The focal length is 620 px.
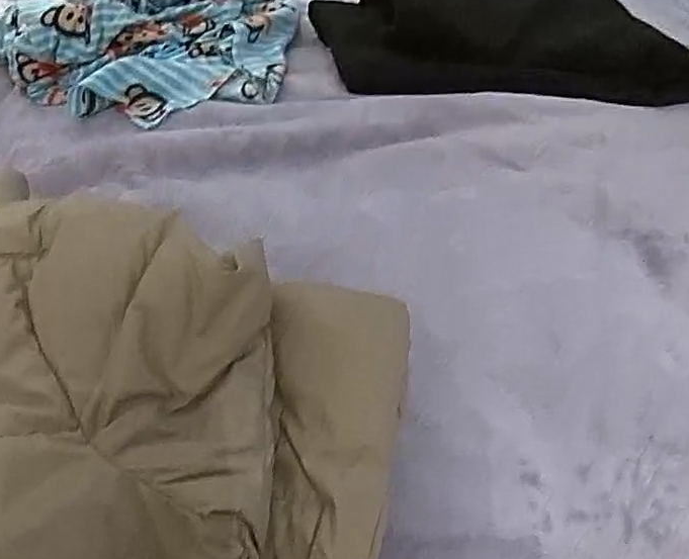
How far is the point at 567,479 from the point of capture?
13.83 inches

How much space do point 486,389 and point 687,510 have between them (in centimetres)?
15.6

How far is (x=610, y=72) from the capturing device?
2.341ft

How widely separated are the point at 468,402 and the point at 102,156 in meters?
0.416

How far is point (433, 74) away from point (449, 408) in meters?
0.434

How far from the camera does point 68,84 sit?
68.9 centimetres

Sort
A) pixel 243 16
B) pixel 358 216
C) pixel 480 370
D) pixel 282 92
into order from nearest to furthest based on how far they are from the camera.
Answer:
pixel 480 370
pixel 358 216
pixel 282 92
pixel 243 16

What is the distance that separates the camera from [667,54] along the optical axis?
28.80 inches

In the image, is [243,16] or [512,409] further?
[243,16]

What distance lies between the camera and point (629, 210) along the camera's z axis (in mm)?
539

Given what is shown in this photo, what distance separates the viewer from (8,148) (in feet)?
1.994

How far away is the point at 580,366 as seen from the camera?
41.4cm

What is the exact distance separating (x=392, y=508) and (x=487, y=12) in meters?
0.627

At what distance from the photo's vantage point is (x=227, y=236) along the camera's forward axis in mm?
497

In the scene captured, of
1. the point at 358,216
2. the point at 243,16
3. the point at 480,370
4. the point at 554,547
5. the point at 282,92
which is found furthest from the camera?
the point at 243,16

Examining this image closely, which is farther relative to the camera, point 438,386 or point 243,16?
point 243,16

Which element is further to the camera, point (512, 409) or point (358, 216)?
point (358, 216)

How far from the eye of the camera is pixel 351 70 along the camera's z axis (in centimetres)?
67.3

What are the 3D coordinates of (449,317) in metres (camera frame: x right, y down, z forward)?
(0.072, 0.024, 0.434)

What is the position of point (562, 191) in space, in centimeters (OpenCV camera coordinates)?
(19.5, -8.8, 54.8)

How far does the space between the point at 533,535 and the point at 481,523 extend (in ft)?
0.106

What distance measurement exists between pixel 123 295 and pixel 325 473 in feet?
0.487

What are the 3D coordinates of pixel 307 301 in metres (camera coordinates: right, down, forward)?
(-0.024, 0.014, 0.410)
